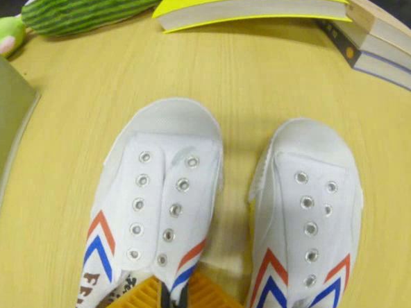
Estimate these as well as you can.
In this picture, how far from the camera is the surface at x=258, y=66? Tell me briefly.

Roughly 0.235 m.

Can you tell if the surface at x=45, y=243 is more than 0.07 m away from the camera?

yes

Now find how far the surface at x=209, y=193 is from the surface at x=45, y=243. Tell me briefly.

Somewhere around 0.168 m.

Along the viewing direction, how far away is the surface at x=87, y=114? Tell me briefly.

It's roughly 0.216 m from the lens.

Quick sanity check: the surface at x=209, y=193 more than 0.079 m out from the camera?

yes

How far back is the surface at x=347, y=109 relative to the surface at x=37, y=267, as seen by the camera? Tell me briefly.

About 0.062 m.

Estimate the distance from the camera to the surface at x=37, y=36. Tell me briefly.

About 0.349 m from the camera.

